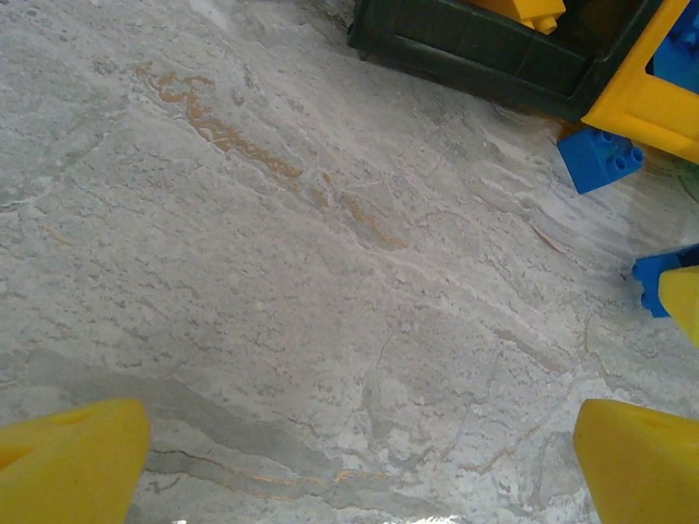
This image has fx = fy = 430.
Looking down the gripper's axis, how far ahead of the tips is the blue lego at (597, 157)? Estimated 15.3 centimetres.
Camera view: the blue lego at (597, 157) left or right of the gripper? The answer is right.
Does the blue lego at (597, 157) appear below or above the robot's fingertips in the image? The blue lego at (597, 157) appears above the robot's fingertips in the image.
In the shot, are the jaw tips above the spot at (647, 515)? Yes.
